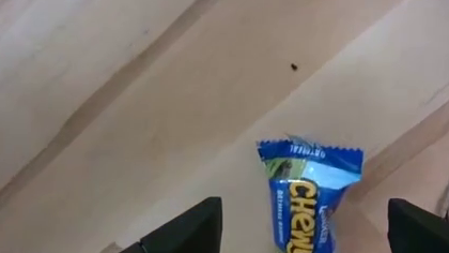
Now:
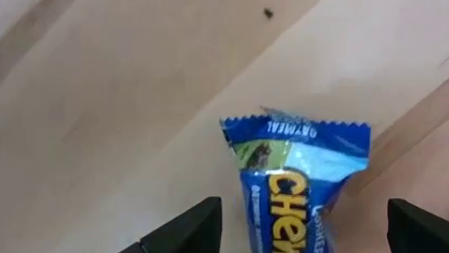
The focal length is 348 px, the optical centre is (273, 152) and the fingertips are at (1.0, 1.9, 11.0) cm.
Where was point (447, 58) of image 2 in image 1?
[429, 100]
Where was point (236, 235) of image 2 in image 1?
[263, 227]
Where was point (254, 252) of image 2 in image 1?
[276, 239]
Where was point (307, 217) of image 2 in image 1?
[316, 214]
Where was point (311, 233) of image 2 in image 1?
[318, 225]
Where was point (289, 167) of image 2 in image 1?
[304, 178]
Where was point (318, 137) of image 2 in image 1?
[326, 158]
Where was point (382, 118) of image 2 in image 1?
[376, 144]
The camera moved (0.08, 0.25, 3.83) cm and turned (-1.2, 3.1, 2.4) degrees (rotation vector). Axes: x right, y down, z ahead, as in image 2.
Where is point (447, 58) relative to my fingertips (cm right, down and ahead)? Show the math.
Match in image 1: (429, 100)
Lens distortion: small
Corrected for the turn = (429, 100) rotated by (1.2, -3.1, -2.4) degrees = (405, 88)
Disparity in x = 405 - 447 = -42 px
Pixels from centre = 405 - 273 = 132 px
Depth = (focal length × move right - pixels from centre × move ahead) / disparity = (348 × 0.08 - 132 × 3.83) / (-42) = (27.84 - 505.56) / (-42) = -477.72 / (-42) = 11.4 cm
Right of the camera = (x - centre x) × depth / focal length = (447 - 273) × 11.4 / 348 = 5.7 cm
Down from the camera = (y - centre y) × depth / focal length = (58 - 152) × 11.4 / 348 = -3.1 cm
From the fingertips = (right, down, depth) - fingertips = (5.7, -3.1, 11.4) - (1.0, 1.9, 11.0) = (4.7, -5.0, 0.4) cm
Between the fingers? no
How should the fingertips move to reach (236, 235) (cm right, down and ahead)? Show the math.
Match in image 1: (263, 227)
Lens distortion: small
Corrected for the turn = (263, 227) rotated by (1.2, -3.1, -2.4) degrees = (247, 220)
Disparity in y = 220 - 235 = -15 px
Pixels from centre = 220 - 152 = 68 px
Depth = (focal length × move down - pixels from centre × move ahead) / disparity = (348 × 0.25 - 68 × 3.83) / (-15) = (87 - 260.44) / (-15) = -173.44 / (-15) = 11.6 cm
Right of the camera = (x - centre x) × depth / focal length = (236 - 273) × 11.6 / 348 = -1.2 cm
Down from the camera = (y - centre y) × depth / focal length = (235 - 152) × 11.6 / 348 = 2.8 cm
From the fingertips = (right, down, depth) - fingertips = (-1.2, 2.8, 11.6) - (1.0, 1.9, 11.0) = (-2.2, 0.9, 0.6) cm
Between the fingers? maybe
